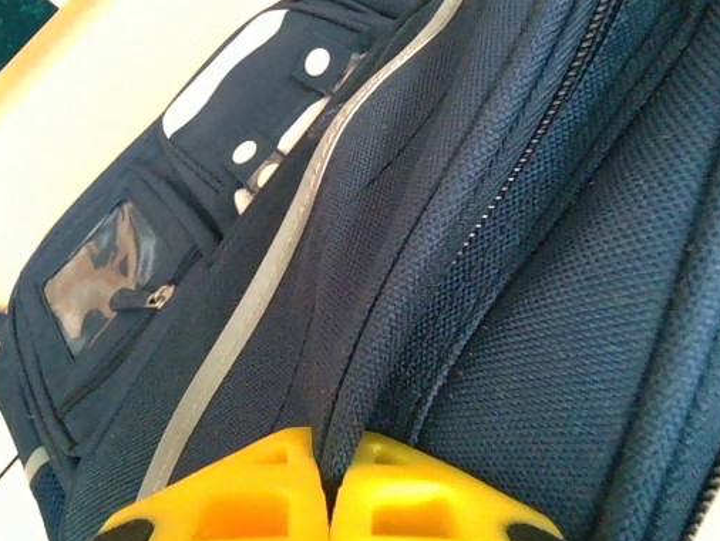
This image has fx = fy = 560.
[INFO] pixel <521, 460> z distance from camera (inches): 3
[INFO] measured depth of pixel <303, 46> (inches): 13
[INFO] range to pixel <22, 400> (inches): 12
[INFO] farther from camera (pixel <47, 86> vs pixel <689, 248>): pixel <47, 86>
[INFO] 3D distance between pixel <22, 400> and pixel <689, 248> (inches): 14
